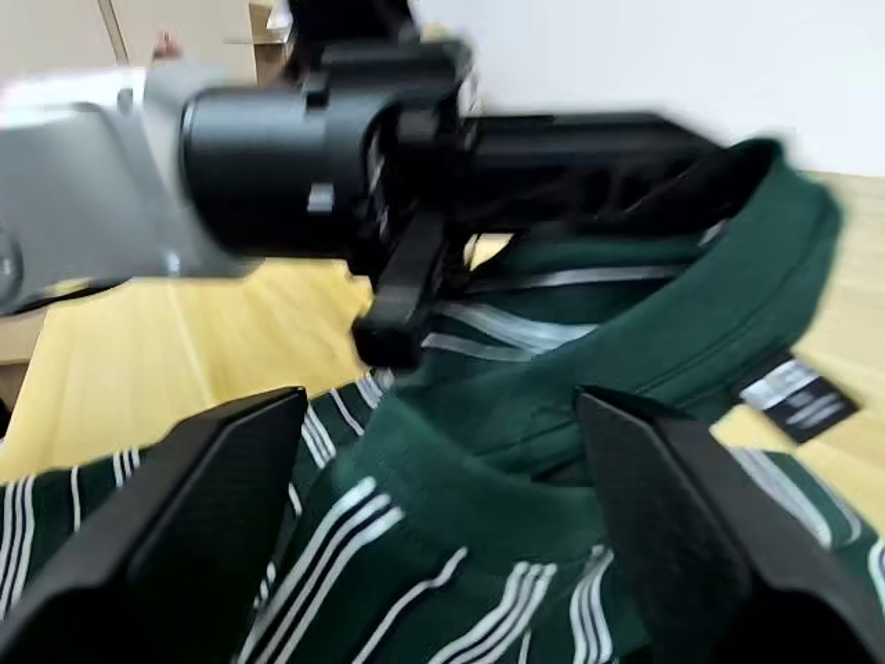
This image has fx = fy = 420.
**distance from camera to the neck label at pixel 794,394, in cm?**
About 9.3 cm.

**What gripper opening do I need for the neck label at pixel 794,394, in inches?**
About 0.7 in.

